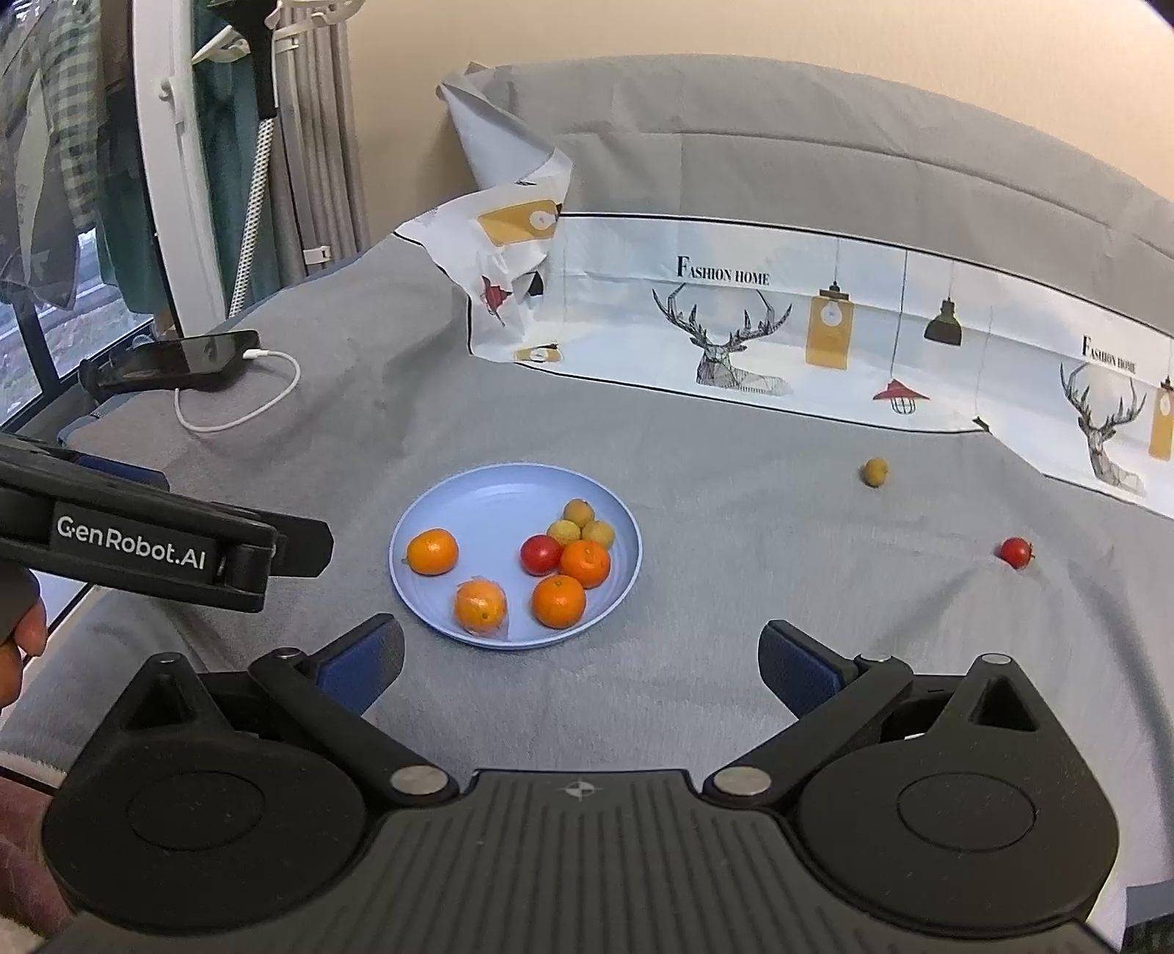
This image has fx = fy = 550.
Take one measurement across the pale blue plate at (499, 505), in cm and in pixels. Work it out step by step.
Real span ~ 19.2 cm
Edge pixels: (389, 568), (641, 543)
Span in pixels = sqrt((641 - 389)**2 + (568 - 543)**2) = 253 px
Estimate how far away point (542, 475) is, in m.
0.48
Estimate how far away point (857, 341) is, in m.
0.65
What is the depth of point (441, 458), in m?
0.54
